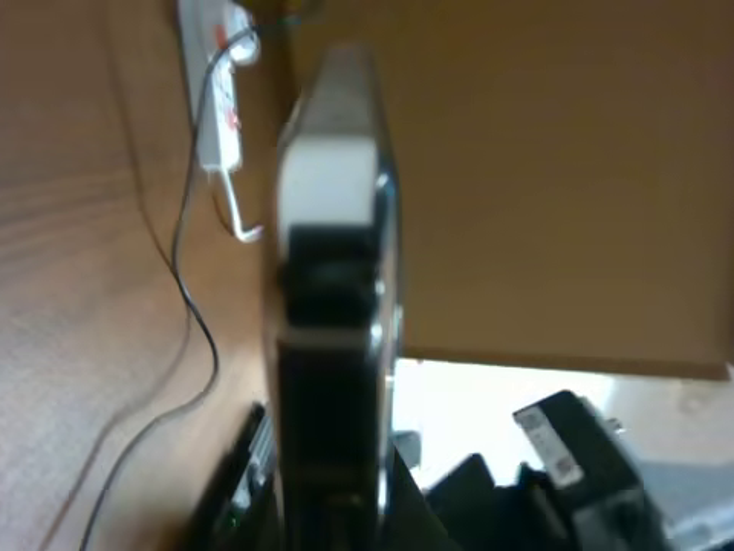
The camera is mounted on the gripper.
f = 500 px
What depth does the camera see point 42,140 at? approx. 284 mm
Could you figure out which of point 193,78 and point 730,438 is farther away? point 730,438
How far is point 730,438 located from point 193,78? approx. 3029 mm
